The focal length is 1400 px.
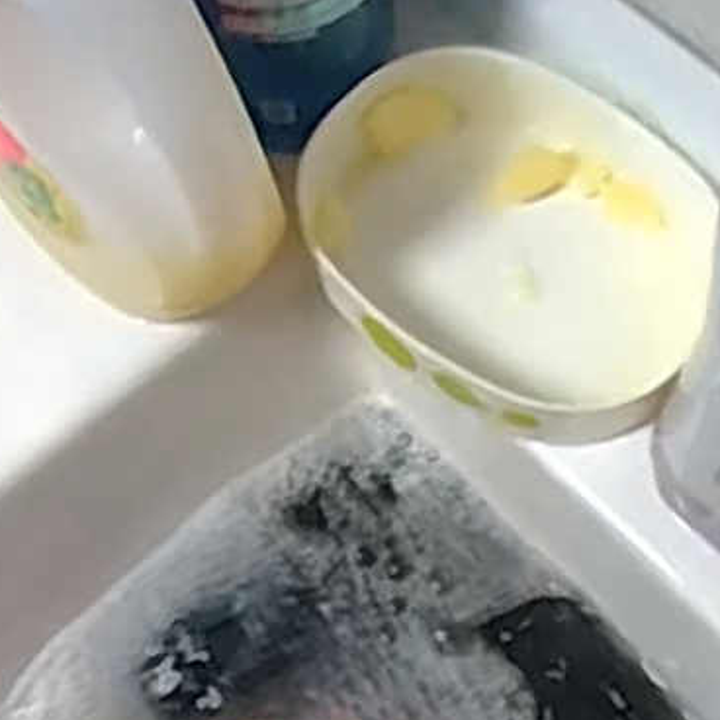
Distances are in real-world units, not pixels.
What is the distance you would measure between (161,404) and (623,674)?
177 mm

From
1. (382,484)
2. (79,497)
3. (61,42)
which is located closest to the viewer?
(61,42)

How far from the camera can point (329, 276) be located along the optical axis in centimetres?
44.0

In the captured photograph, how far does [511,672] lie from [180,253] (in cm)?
17.9

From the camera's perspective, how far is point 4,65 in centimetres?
37.5

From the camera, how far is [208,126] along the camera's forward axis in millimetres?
395

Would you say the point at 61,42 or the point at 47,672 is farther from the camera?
the point at 47,672

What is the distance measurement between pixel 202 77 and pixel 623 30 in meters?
0.171

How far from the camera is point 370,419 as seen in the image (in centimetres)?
51.3

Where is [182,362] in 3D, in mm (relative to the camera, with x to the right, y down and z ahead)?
(-56, 0, 461)

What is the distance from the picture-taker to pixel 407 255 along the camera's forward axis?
1.516 ft

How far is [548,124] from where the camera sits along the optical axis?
0.467m

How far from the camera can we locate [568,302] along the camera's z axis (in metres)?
0.461

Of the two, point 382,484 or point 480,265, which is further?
point 382,484

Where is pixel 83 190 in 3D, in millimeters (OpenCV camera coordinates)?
(-77, -48, 403)

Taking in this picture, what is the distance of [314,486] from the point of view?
50.7cm

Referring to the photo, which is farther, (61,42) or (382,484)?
(382,484)

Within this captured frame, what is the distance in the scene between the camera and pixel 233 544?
1.634 feet

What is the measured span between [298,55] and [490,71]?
6.5cm

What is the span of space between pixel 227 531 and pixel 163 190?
143 mm

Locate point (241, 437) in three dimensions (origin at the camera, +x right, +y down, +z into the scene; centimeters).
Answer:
(-4.0, 2.6, 49.4)

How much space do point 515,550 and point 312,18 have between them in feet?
0.645

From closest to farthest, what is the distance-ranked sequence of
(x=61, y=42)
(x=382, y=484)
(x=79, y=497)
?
(x=61, y=42) → (x=79, y=497) → (x=382, y=484)
